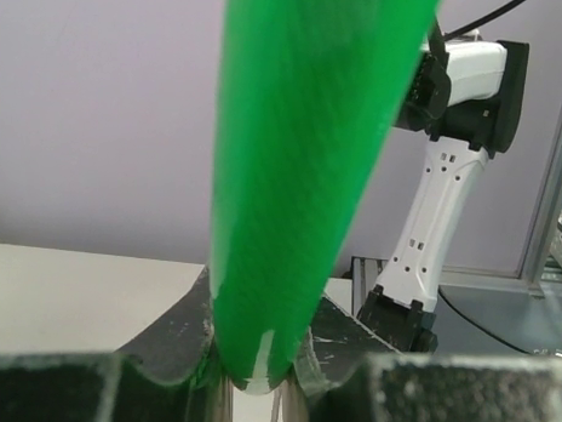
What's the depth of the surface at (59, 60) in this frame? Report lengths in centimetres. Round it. roughly 85 cm
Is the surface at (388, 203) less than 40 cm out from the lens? nope
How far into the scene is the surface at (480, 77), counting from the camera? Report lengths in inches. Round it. roughly 19 in
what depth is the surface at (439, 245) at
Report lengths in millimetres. roughly 573 mm
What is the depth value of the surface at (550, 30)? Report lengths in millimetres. roughly 748 mm
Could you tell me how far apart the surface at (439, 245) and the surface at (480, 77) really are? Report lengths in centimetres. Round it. roughly 18 cm
